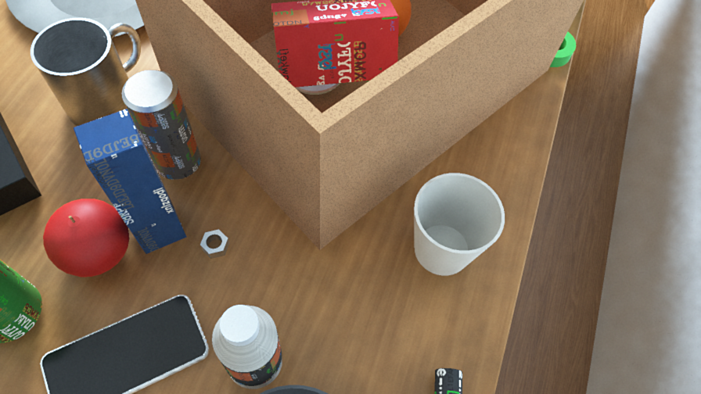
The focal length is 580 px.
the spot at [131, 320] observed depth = 574 mm
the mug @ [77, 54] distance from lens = 682 mm
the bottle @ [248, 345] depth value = 466 mm
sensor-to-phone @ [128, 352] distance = 558 mm
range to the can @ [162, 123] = 566 mm
